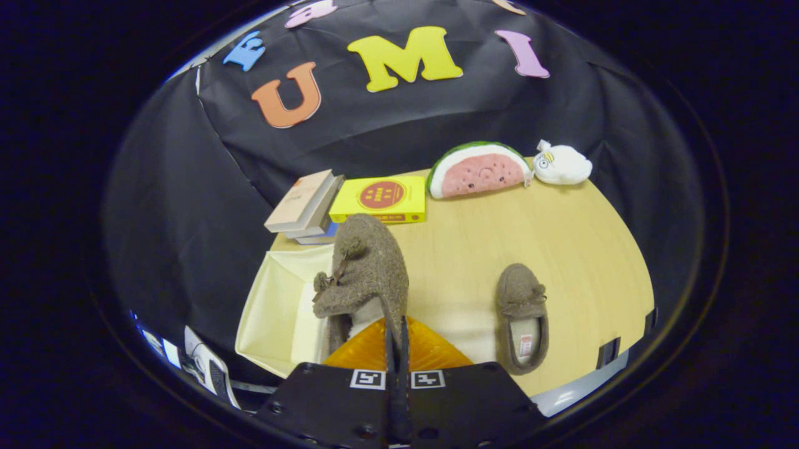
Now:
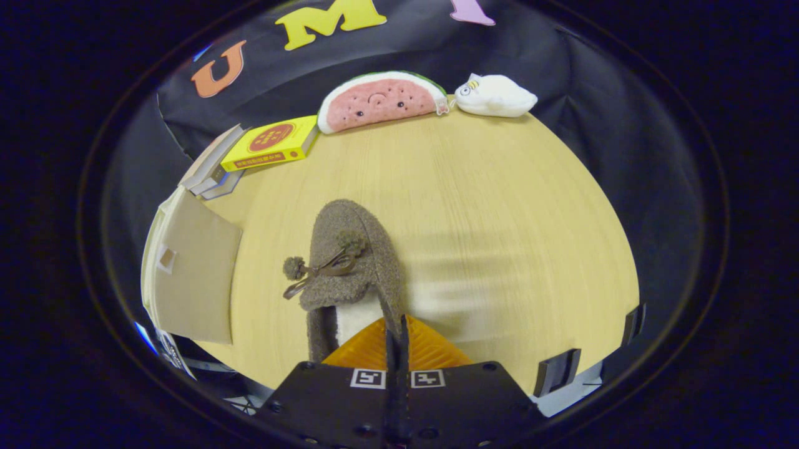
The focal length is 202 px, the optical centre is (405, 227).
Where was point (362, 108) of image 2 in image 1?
[474, 181]
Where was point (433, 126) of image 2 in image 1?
[521, 196]
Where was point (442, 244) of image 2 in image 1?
[553, 291]
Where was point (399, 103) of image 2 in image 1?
[501, 178]
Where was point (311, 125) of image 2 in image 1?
[421, 188]
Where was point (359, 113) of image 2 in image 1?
[471, 185]
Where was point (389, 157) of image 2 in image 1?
[503, 228]
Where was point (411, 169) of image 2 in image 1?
[523, 239]
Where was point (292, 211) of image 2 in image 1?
[438, 271]
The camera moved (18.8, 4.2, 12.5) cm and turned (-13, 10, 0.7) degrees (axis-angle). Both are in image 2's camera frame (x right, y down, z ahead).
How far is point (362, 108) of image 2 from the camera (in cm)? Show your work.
Same point in image 1: (474, 181)
Lens distortion: too large to triangulate
Estimated depth ≈ 35.8 cm
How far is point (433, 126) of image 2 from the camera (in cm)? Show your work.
Same point in image 1: (521, 196)
Lens distortion: too large to triangulate
Estimated depth ≈ 40.2 cm
